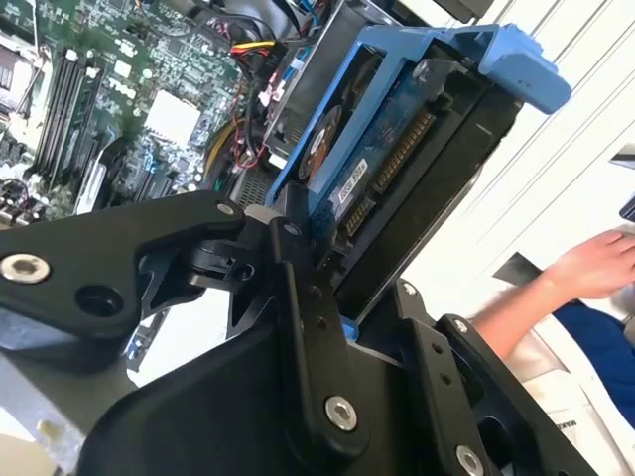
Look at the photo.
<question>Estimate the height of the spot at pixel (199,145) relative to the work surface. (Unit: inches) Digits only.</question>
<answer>0.0</answer>
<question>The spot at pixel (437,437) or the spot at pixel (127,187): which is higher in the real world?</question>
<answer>spot at pixel (437,437)</answer>
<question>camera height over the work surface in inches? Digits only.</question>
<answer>16.4</answer>
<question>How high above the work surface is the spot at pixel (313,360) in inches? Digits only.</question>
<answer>14.5</answer>
